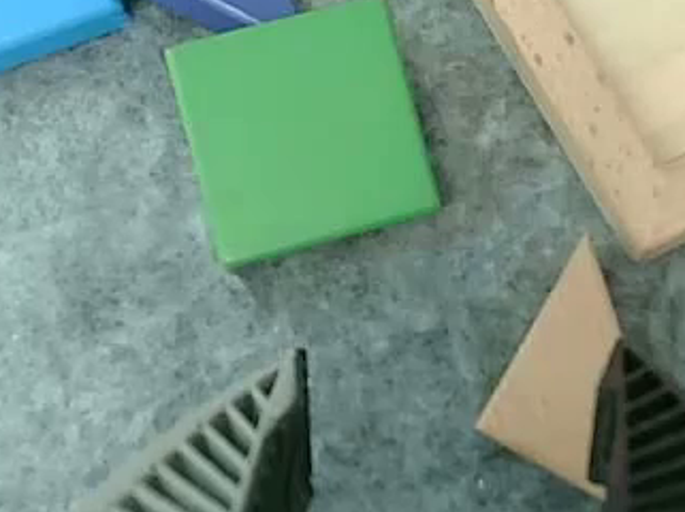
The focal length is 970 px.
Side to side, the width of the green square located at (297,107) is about 3 cm.
